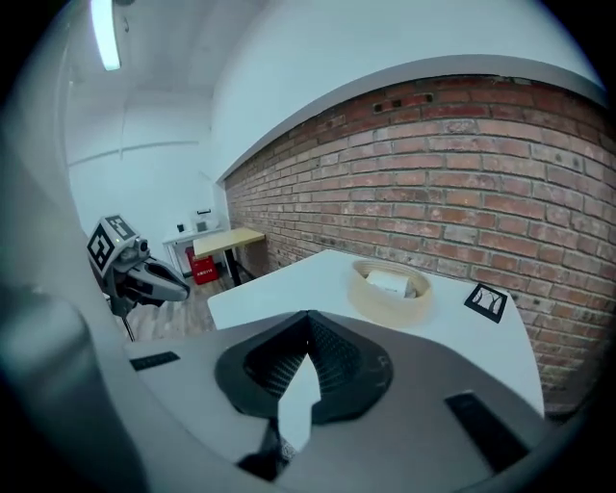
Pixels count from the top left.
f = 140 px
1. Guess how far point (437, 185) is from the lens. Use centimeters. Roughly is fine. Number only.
37
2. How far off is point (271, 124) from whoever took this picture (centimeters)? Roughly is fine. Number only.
68
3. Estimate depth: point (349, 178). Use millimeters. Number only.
605
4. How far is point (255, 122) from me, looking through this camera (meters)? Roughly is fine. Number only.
0.80
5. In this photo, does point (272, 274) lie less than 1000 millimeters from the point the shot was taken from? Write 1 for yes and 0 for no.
1
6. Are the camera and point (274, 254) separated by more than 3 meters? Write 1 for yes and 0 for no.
0
